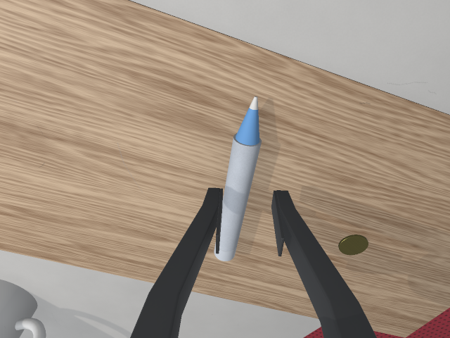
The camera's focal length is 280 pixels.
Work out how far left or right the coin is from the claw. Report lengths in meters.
right: 0.088

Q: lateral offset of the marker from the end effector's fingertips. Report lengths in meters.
left: 0.005

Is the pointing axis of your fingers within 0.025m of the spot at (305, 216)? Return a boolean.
False

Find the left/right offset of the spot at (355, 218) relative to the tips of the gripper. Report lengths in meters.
right: 0.083

